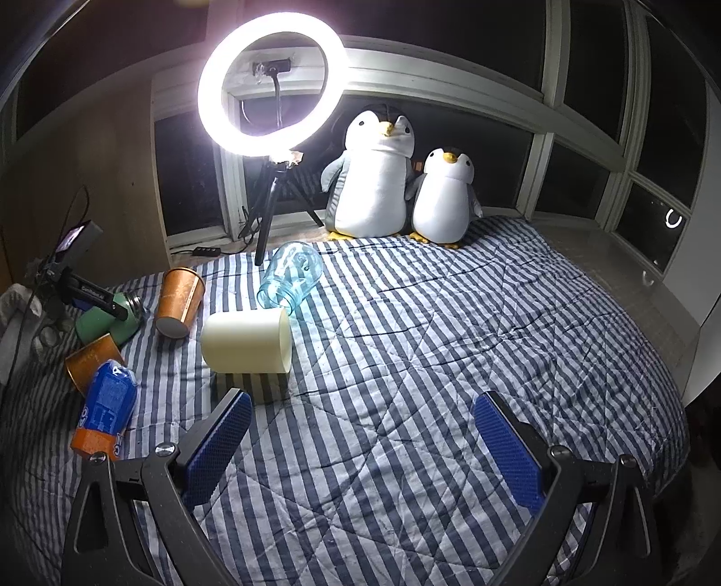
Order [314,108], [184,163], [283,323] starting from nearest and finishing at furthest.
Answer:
1. [283,323]
2. [314,108]
3. [184,163]

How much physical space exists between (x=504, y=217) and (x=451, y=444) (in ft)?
1.883

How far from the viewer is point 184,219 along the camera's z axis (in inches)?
20.58

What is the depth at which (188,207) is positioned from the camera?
1.666 feet

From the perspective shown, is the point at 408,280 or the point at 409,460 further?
the point at 408,280

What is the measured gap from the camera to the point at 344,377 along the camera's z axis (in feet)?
1.018

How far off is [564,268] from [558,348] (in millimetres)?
229

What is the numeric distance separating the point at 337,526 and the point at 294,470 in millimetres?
67

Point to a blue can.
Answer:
(108, 406)

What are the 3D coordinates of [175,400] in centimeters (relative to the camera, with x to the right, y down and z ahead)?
(-21.9, 10.3, 26.1)

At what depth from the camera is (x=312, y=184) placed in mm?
569

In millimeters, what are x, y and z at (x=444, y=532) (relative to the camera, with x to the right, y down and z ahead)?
(74, 196, 183)

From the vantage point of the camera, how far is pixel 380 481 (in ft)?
0.733

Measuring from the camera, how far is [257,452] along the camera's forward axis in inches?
9.21

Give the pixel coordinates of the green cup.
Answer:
[108, 320]

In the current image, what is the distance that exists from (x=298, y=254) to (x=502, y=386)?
0.320 metres

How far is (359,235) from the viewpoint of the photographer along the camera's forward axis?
1.809 ft

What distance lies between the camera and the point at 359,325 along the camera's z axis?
0.372m

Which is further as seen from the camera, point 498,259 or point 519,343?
point 498,259
